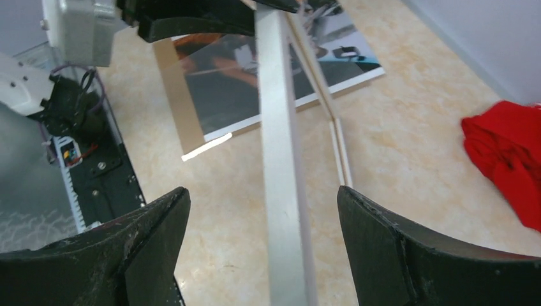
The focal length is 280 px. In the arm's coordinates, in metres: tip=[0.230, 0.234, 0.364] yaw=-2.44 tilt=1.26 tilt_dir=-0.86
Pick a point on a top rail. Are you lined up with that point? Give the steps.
Top rail: pixel (281, 160)
Going straight down, the gripper lands at: (265, 202)
Error right in the picture: about 0.011 m
Error up in the picture: about 0.026 m
Picture right, in the arm's axes = (cos(yaw), sin(yaw)) = (cos(-2.44), sin(-2.44)) = (-0.764, -0.645)
Picture up, in the arm's axes = (-sin(yaw), cos(yaw)) = (0.645, -0.764)
Move = error right * picture right + error up * picture up = 0.011 * (-0.764, -0.645) + 0.026 * (0.645, -0.764) = (0.008, -0.027) m
Goal = tip + move = (0.230, 0.234) + (0.008, -0.027) = (0.238, 0.207) m
Length of the move = sqrt(0.008^2 + (-0.027)^2) = 0.028 m
Lined up (within 0.02 m)? 0.028 >= 0.02, so no
